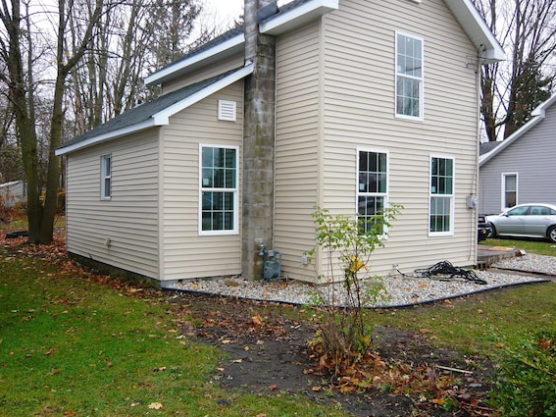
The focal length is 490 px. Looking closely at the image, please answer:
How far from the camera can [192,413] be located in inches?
153

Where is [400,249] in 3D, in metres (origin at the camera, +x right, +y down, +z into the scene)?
(2.60, 0.87, 10.35)

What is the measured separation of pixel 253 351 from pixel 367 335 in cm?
133

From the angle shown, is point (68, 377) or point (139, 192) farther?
point (139, 192)

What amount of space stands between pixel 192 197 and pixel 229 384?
17.1 feet

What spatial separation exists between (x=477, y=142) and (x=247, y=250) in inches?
253

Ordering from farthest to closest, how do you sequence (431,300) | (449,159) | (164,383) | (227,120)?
(449,159) > (227,120) > (431,300) > (164,383)

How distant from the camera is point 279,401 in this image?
4143 millimetres

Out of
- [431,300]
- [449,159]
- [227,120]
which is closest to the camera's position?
[431,300]

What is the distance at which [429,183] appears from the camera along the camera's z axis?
10.9 metres

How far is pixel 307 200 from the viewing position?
915cm

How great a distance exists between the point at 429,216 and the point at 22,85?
10645 millimetres

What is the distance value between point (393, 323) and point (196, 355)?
290 cm

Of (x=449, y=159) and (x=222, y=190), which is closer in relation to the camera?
(x=222, y=190)

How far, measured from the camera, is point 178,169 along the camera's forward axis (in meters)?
9.12

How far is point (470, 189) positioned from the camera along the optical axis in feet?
39.1

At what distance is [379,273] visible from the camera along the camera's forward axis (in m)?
10.0

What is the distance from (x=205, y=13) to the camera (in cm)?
2516

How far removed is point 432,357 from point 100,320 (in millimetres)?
4439

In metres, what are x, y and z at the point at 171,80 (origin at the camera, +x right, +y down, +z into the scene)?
(-2.97, -3.54, 13.56)

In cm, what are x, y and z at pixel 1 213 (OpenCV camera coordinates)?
(-1570, 28, 2793)

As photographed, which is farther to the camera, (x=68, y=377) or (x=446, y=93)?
(x=446, y=93)

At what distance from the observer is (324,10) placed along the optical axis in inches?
336
